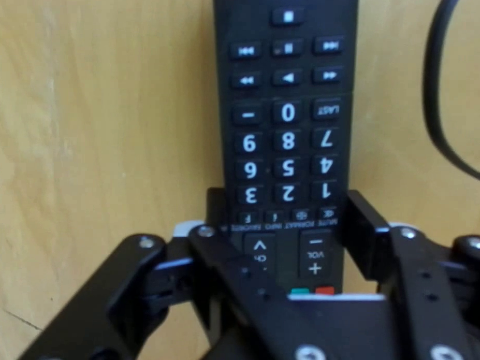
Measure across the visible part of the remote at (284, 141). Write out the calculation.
Physical size ≈ 4.7 cm
Edges: (222, 141), (349, 141)
Size in the image = 349 − 222 = 127 px
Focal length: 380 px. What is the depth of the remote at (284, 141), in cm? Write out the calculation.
Distance = focal length × physical size ÷ size in the image = 380 × 4.7 ÷ 127 = 14.1 cm
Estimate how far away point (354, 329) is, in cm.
8.7
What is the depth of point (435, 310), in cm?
8.3
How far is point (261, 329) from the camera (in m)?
0.075
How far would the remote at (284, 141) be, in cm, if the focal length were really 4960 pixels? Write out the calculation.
Distance = focal length × physical size ÷ size in the image = 4960 × 4.7 ÷ 127 = 183.6 cm
